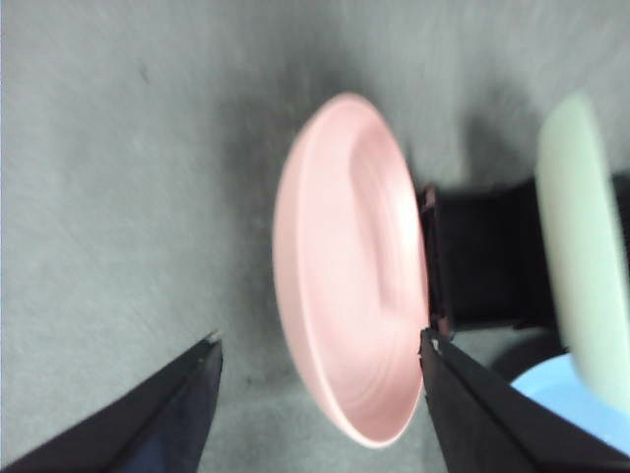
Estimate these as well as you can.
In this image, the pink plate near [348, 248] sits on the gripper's right.
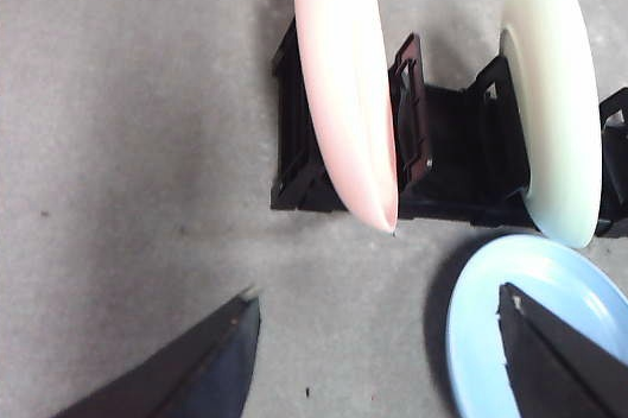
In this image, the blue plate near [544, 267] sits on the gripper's right.
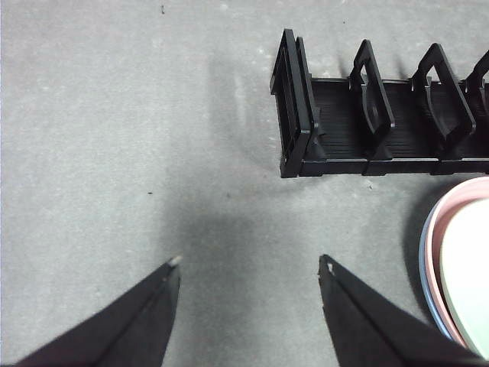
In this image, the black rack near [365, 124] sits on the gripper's right.
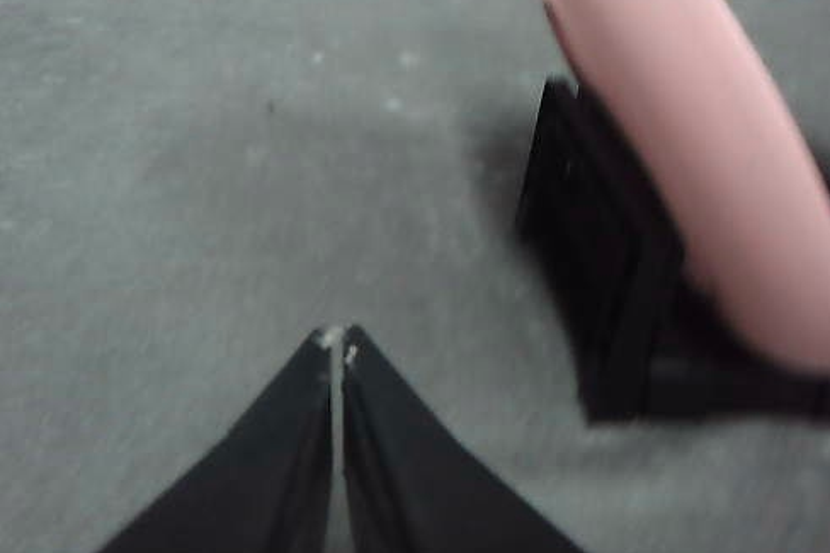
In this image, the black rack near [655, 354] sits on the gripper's right.
